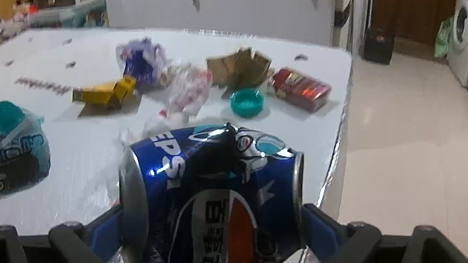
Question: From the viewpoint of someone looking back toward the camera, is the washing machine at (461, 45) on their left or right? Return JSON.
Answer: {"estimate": "left"}

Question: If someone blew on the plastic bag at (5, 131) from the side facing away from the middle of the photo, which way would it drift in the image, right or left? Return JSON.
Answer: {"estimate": "right"}

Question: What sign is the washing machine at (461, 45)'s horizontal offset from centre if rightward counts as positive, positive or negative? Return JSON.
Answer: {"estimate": "positive"}

